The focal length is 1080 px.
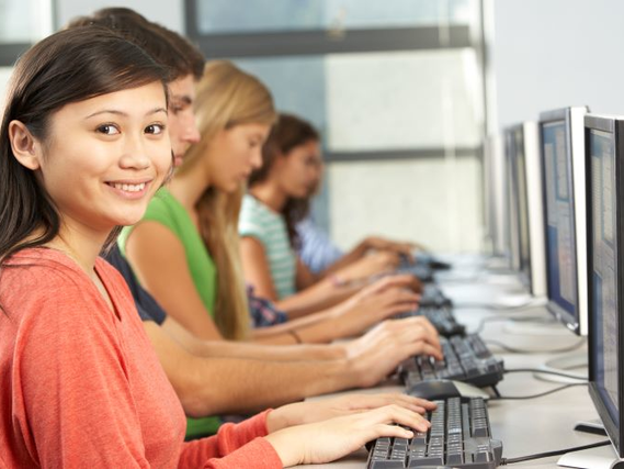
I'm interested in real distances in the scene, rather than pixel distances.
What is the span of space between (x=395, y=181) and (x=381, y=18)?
826 millimetres

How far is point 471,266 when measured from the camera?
4.18 metres

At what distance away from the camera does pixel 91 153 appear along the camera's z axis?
1.21 m

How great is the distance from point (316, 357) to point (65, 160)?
91 centimetres

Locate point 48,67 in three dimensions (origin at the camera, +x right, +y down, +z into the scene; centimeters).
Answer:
(-30, -19, 121)

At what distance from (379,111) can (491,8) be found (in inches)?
69.1

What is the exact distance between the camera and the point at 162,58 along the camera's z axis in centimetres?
186

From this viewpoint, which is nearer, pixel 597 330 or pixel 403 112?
pixel 597 330

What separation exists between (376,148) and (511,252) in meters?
2.80

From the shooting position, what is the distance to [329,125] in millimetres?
5496

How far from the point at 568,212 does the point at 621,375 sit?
573mm

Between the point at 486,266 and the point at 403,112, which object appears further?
the point at 403,112

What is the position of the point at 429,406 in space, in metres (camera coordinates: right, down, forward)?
(0.16, 0.24, 1.48)

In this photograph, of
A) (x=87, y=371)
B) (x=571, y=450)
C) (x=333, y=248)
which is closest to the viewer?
(x=87, y=371)

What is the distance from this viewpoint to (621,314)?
1107 mm

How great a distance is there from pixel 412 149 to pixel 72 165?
4.30 m

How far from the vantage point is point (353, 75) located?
5.48 m

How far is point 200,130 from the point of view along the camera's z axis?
2.33m

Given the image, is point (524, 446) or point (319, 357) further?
point (319, 357)

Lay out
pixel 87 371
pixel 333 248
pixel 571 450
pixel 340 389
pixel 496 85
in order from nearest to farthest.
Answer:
pixel 87 371 < pixel 571 450 < pixel 340 389 < pixel 496 85 < pixel 333 248

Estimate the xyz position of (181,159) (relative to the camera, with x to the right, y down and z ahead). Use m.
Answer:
(-0.25, -0.14, 2.03)

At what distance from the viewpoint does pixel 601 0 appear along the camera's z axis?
3057mm

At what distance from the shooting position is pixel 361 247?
4227 mm
